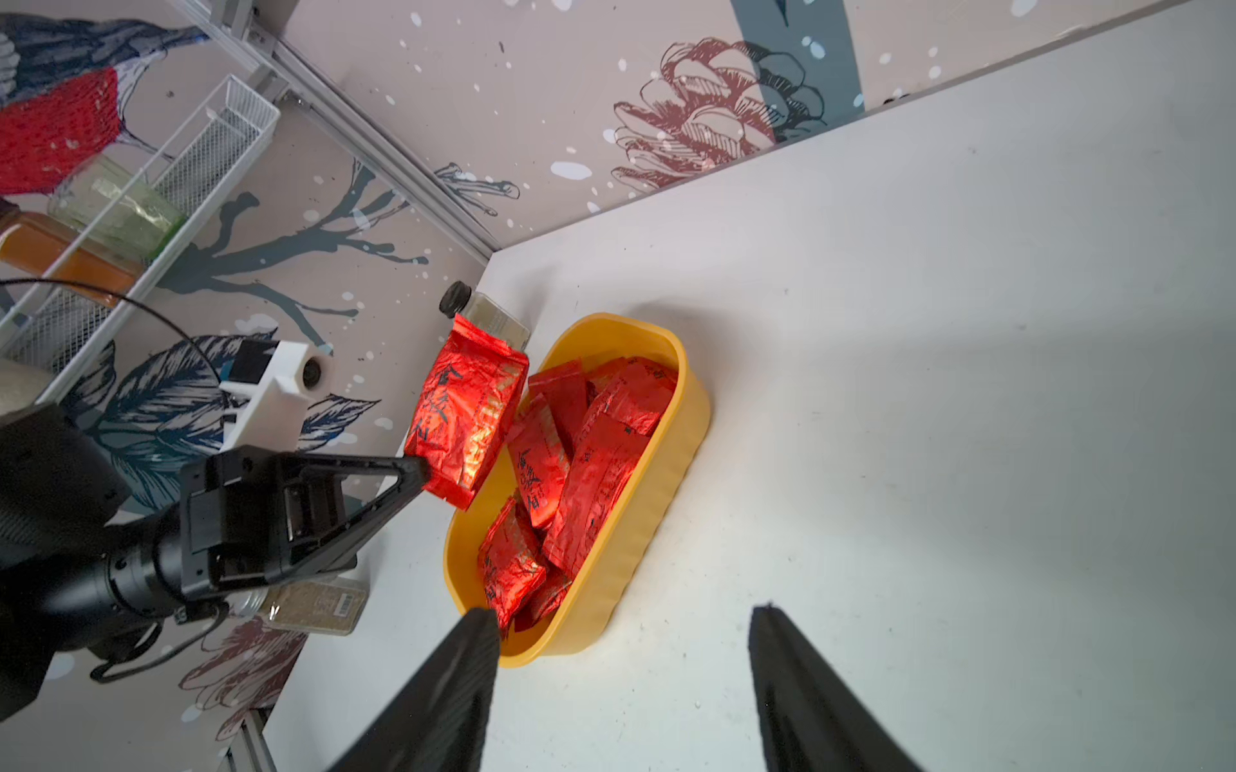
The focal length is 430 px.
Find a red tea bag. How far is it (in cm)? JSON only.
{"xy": [474, 384], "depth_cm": 26.4}
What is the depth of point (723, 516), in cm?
30.3
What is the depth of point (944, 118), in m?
0.340
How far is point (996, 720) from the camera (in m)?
0.185
